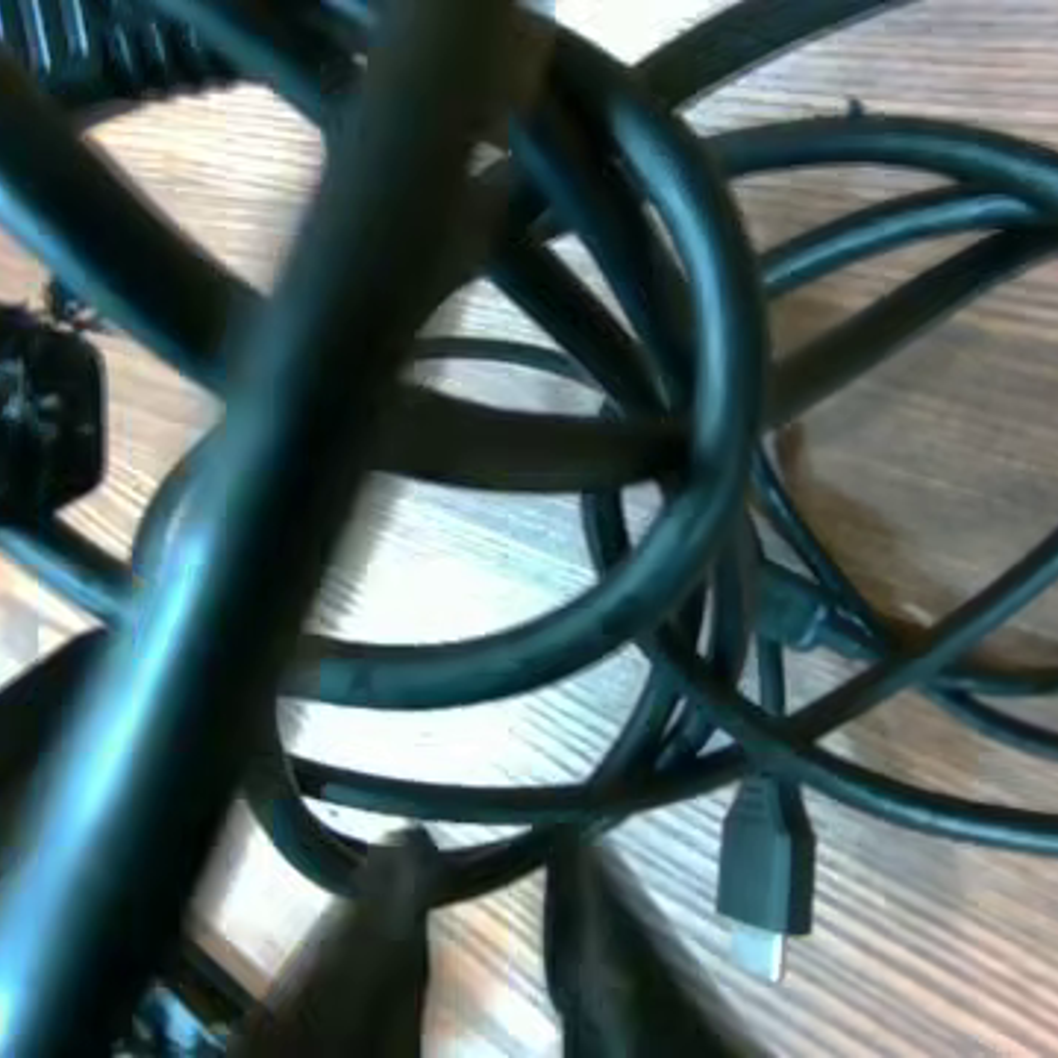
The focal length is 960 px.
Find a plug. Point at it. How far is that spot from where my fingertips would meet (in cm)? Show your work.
Where the fingertips would meet: at (496, 877), depth ≈ 9.5 cm
Plug: at (765, 853), depth ≈ 19.6 cm
Ahead = object depth − fingertip depth = 19.6 − 9.5 = 10.1 cm
Right of the fingertips ≈ 5.5 cm
Down from the fingertips ≈ 3.3 cm
Distance = √(ahead² + right² + down²) = √(10.1² + 5.5² + 3.3²) = 12.0 cm
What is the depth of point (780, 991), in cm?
25.0
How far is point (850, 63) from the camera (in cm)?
19.1
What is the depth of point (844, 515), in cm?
21.2
